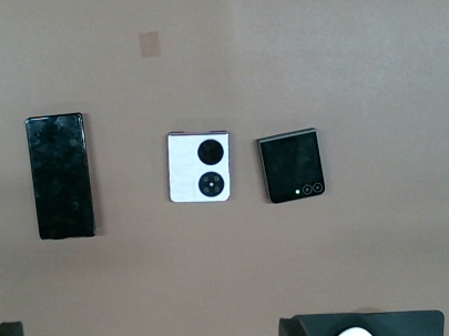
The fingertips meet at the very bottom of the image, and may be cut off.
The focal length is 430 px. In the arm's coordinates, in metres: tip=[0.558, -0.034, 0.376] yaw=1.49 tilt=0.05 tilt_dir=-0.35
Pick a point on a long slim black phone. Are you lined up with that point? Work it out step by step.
Long slim black phone: at (55, 138)
Spot straight below the gripper: (176, 174)
Gap right in the image ≈ -0.148 m
Gap up in the image ≈ 0.048 m
Image right, in the arm's axes = (cos(yaw), sin(yaw)) = (cos(1.49), sin(1.49)) = (0.081, 0.997)
Image up, in the arm's axes = (-sin(yaw), cos(yaw)) = (-0.997, 0.081)
Move = gap right × image right + gap up × image up = -0.148 × (0.081, 0.997) + 0.048 × (-0.997, 0.081) = (-0.060, -0.144) m
New position = tip + move = (0.558, -0.034) + (-0.060, -0.144) = (0.498, -0.178) m
Length of the move = √((-0.060)² + (-0.144)²) = 0.156 m
Lined up (within 0.02 m)? 0.156 ≥ 0.02, so no
